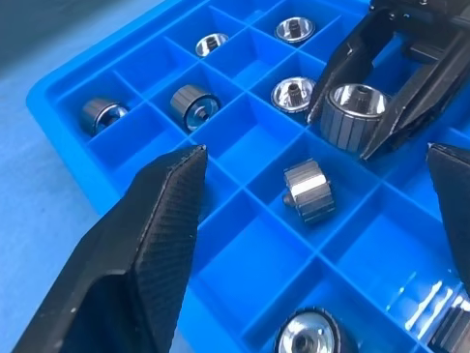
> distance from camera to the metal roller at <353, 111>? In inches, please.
7.4
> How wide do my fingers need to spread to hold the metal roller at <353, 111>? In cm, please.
2.8
